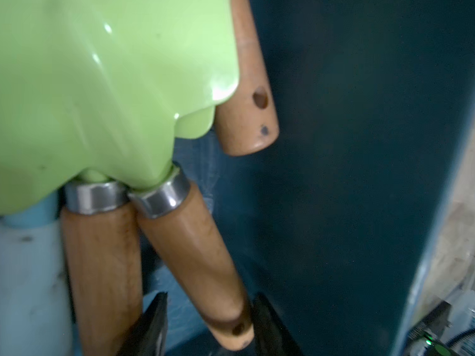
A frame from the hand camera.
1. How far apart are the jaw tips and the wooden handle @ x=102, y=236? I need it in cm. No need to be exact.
6 centimeters
